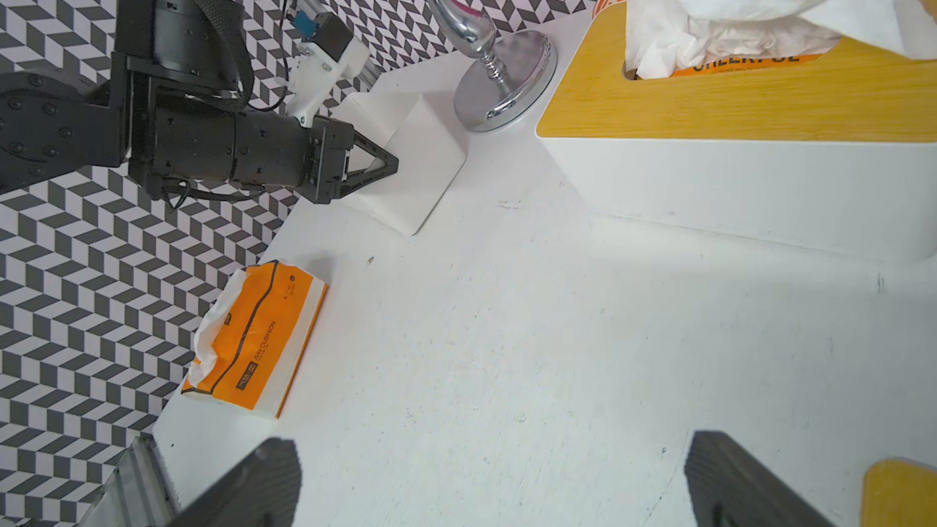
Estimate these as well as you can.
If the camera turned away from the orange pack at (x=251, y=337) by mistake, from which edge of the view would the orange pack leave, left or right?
left
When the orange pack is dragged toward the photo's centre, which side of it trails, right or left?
left
